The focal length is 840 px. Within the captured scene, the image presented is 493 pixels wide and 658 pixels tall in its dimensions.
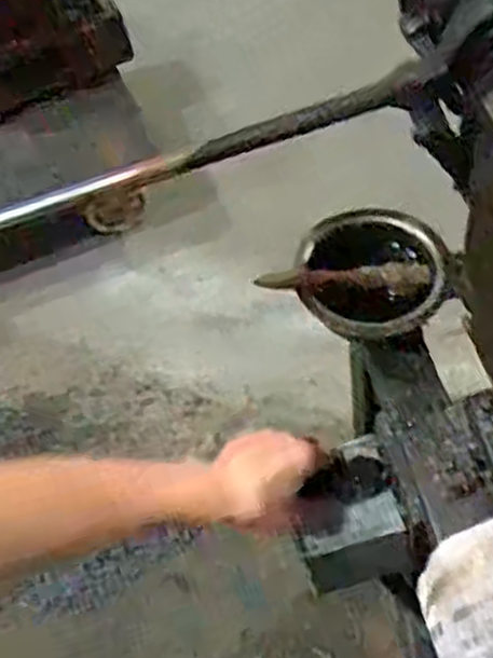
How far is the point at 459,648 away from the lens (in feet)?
1.962

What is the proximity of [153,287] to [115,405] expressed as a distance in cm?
25.4

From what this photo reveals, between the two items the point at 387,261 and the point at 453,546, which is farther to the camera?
the point at 387,261

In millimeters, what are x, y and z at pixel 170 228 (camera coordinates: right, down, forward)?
(-171, -229, 1897)

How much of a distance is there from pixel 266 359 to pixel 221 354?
0.091m

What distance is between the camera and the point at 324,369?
1594 mm

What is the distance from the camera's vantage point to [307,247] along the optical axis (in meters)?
0.736

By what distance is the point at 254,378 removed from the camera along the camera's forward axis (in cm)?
162.3

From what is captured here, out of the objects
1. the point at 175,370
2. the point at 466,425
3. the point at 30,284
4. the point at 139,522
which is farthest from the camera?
the point at 30,284

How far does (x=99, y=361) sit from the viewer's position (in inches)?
65.81

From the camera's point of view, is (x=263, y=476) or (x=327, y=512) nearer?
(x=263, y=476)

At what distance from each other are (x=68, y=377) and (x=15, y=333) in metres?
0.141

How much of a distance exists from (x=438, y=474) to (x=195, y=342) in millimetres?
1015

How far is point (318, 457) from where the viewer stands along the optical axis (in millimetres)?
659

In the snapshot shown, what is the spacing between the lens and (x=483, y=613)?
0.593 meters

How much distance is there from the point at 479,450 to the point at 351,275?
18.1cm

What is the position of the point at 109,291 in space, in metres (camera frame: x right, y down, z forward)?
(-0.281, -0.077, 1.730)

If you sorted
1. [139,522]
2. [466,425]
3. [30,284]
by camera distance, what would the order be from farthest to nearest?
[30,284]
[466,425]
[139,522]

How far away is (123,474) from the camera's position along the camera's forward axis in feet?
1.833

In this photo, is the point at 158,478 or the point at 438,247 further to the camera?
the point at 438,247

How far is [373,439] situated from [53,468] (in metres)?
0.303

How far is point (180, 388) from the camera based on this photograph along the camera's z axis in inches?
64.82

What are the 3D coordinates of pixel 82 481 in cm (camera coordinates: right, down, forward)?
(-10.2, 9.4, 53.4)
